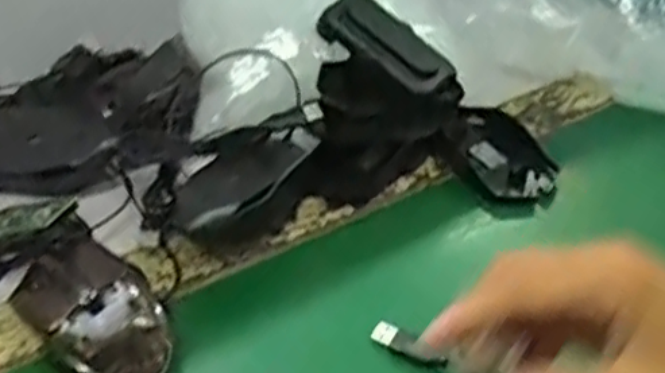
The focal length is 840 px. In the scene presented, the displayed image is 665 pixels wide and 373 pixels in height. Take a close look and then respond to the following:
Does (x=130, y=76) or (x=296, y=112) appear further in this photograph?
(x=130, y=76)

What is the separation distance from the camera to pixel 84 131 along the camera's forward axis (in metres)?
0.57

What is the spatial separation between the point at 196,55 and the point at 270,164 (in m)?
0.13

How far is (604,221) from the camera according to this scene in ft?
2.73

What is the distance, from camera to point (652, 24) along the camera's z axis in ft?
2.08

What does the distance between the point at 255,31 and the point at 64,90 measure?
159 millimetres

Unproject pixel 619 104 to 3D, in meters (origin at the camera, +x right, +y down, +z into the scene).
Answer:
(0.235, -0.067, 0.683)

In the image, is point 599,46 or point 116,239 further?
point 599,46

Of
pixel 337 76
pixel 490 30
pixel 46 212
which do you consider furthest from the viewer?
pixel 490 30

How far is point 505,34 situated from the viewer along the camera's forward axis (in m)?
0.73

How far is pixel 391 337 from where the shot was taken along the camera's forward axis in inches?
19.10

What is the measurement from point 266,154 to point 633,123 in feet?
1.03

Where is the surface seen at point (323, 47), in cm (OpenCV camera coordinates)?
(-0.7, -10.4, 63.1)

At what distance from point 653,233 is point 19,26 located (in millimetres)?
611

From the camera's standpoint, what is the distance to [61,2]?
0.70 m

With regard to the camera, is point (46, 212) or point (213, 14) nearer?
point (46, 212)

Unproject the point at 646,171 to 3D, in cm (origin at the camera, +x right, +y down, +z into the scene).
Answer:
(27.9, -1.3, 74.1)

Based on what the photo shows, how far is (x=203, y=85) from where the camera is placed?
0.64 metres

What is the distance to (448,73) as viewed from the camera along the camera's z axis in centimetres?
61.7

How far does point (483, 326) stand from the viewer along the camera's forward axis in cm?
33.6

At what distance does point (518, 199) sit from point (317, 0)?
8.57 inches

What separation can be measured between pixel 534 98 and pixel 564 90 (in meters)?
0.04

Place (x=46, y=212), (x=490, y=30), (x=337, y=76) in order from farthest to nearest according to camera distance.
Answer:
(x=490, y=30) → (x=337, y=76) → (x=46, y=212)
